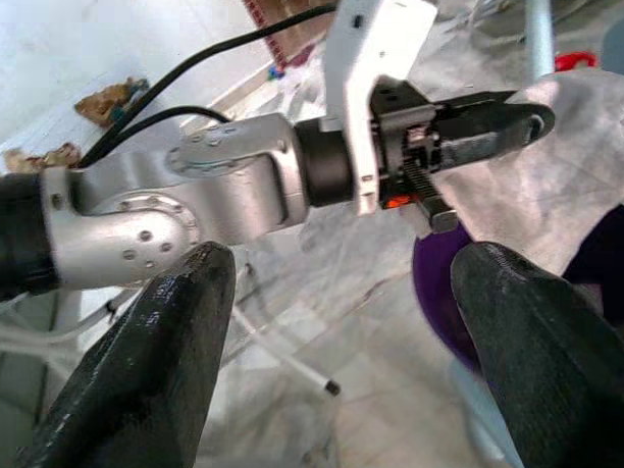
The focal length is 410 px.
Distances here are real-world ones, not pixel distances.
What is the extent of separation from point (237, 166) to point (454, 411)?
0.82 meters

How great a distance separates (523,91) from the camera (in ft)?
0.70

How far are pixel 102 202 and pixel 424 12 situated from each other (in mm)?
153

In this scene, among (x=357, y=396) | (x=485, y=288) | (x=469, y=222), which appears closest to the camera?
(x=485, y=288)

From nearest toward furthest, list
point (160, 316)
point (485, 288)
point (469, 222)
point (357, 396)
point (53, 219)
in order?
point (160, 316)
point (485, 288)
point (53, 219)
point (469, 222)
point (357, 396)

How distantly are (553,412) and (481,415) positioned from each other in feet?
1.92

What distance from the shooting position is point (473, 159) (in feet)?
0.65

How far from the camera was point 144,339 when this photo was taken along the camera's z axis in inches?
2.39

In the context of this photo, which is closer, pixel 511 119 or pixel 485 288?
pixel 485 288

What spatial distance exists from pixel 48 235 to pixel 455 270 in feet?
0.54

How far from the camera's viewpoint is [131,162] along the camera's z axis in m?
0.19

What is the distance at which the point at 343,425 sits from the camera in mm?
889

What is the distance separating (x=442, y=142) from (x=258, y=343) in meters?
0.98

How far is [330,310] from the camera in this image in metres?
1.07

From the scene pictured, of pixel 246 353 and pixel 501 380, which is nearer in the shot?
pixel 501 380

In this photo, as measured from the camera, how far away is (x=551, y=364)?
6.4 cm

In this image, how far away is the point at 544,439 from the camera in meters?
0.07

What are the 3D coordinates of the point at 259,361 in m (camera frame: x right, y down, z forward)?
(-0.136, 0.329, 1.066)

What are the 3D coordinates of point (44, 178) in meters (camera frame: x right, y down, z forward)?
(-0.118, -0.024, 0.179)

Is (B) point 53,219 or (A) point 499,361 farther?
(B) point 53,219

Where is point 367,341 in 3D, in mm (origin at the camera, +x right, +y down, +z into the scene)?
(131, 252, 972)

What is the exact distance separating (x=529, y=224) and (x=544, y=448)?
6.76 inches

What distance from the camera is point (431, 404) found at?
2.795 ft
